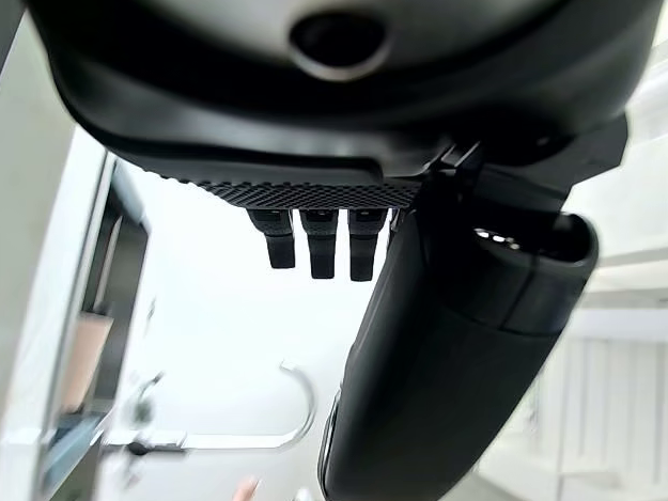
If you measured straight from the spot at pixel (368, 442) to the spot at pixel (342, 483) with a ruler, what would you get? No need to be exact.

approx. 2 centimeters

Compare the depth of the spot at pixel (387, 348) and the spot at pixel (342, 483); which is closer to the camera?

the spot at pixel (387, 348)

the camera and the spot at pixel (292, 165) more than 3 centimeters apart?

yes

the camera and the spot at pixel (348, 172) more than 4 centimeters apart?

yes

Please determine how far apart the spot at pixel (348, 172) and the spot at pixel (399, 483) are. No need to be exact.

approx. 8 centimeters

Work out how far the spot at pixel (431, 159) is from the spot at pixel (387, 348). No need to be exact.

approx. 4 centimeters

